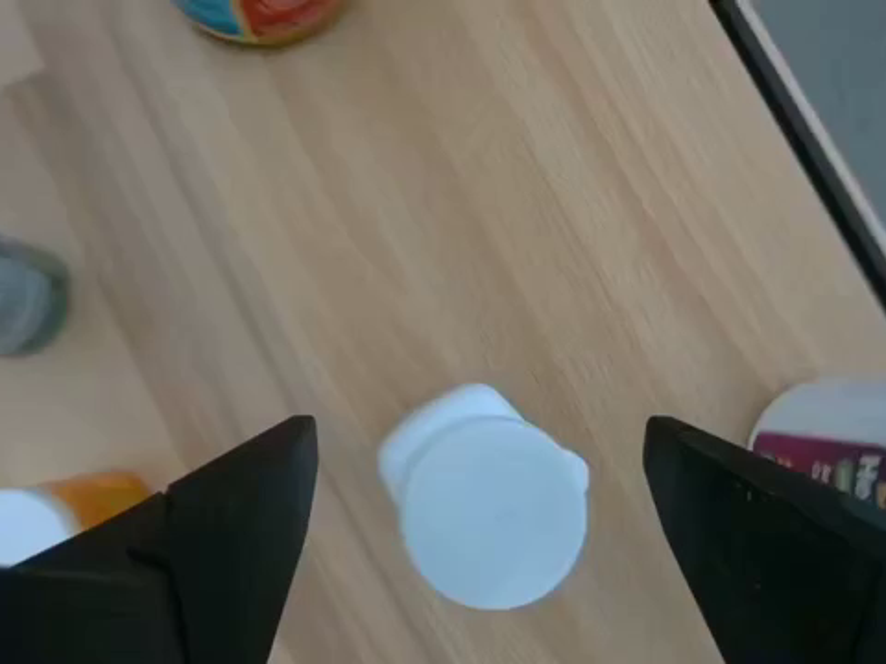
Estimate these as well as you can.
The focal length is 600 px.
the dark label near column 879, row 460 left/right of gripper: right
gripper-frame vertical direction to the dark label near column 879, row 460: down
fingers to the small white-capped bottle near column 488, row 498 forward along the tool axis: 6 millimeters
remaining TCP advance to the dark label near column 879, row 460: 31 millimeters
